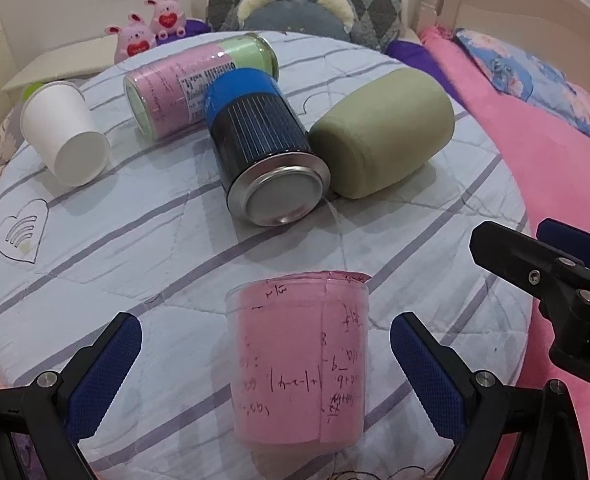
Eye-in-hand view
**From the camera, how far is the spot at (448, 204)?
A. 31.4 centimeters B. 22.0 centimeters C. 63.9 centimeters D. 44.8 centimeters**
B

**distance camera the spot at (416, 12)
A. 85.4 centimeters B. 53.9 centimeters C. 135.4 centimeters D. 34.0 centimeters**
A

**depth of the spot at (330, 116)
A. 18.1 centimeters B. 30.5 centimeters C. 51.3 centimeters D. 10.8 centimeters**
A

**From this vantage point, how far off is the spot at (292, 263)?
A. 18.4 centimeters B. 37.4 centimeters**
A

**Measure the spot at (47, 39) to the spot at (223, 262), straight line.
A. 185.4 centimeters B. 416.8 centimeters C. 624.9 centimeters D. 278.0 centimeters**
A

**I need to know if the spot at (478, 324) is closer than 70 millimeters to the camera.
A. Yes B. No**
B

